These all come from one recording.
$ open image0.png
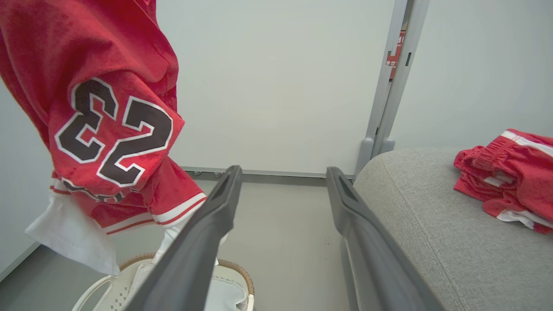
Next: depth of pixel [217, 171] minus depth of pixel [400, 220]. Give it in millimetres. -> About 562 millimeters.
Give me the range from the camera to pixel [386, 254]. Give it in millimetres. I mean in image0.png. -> About 63 millimeters.
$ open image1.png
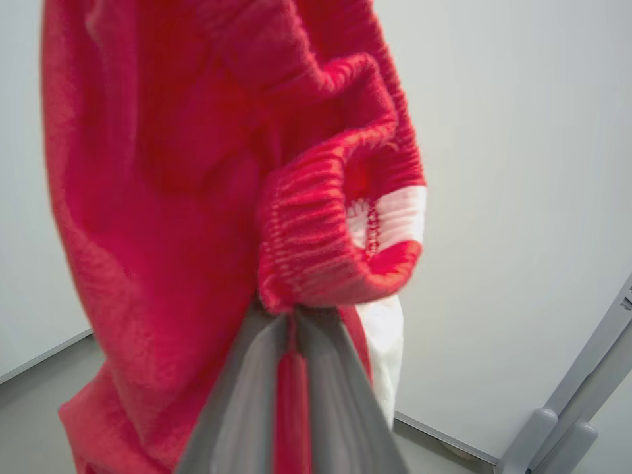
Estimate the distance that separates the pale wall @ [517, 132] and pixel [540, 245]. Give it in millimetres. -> About 189 millimeters.
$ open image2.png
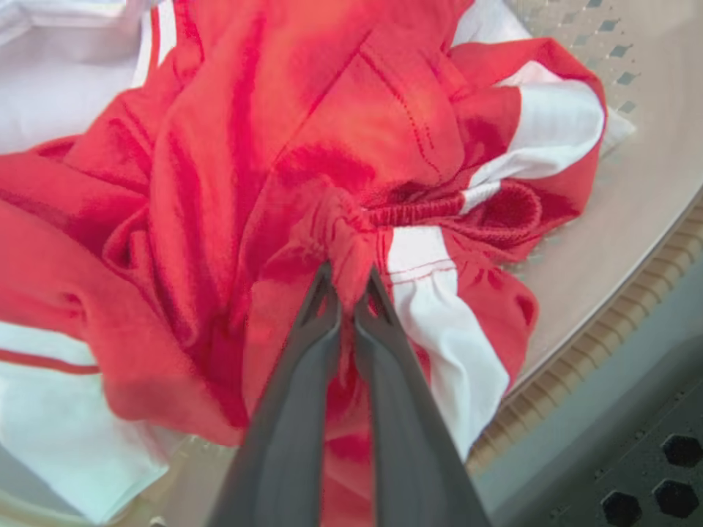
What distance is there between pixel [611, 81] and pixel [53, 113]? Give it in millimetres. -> About 257 millimeters.
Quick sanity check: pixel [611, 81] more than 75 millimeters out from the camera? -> Yes.
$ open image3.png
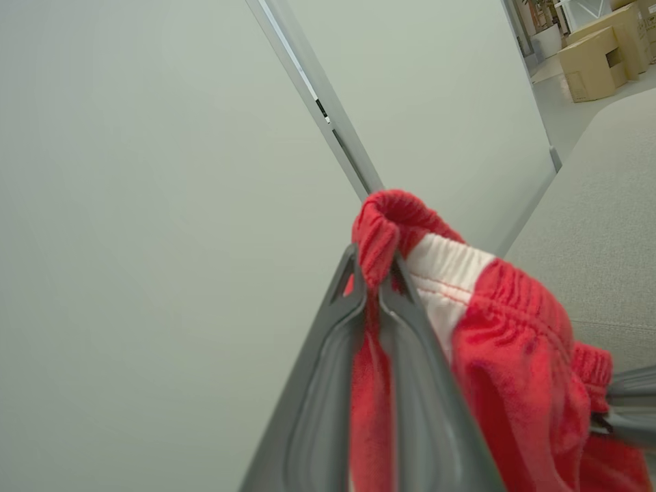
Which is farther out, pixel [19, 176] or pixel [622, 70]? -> Pixel [622, 70].
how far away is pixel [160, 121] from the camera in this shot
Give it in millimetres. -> About 558 millimeters.
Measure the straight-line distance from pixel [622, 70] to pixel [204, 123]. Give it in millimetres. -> About 2665 millimeters.
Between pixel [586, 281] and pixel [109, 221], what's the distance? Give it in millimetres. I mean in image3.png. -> About 746 millimeters.
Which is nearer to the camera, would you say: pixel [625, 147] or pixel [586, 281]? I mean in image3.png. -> Pixel [586, 281].
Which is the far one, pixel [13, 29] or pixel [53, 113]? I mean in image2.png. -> Pixel [53, 113].
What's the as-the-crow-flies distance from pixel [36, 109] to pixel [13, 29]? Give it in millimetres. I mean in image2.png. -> About 31 millimeters.
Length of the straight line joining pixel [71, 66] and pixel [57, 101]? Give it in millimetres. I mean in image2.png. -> About 17 millimeters.
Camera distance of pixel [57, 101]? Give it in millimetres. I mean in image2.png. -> About 154 millimeters.
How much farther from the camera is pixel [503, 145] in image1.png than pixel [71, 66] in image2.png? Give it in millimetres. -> 401 millimeters.
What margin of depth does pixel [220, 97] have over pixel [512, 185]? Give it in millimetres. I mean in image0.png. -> About 459 millimeters.
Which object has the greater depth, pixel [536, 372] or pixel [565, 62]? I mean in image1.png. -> Pixel [536, 372].
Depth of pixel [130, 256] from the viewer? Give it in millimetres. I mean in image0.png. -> About 639 millimeters.
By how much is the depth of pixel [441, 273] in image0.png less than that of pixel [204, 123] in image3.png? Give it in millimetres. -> 359 millimeters.
